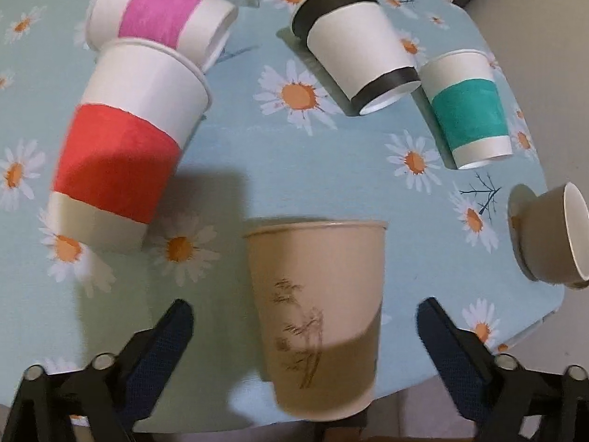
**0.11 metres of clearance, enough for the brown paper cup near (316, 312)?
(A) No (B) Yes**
B

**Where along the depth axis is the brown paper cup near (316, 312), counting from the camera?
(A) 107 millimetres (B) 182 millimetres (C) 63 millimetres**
A

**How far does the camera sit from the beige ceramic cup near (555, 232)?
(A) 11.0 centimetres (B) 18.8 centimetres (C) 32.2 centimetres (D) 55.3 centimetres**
B

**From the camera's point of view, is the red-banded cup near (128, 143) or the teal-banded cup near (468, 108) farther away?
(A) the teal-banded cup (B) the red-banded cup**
A

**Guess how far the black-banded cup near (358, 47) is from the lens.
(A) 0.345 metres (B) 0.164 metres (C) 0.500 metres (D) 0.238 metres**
B

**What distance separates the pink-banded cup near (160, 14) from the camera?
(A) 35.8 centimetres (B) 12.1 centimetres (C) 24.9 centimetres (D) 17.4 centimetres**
B

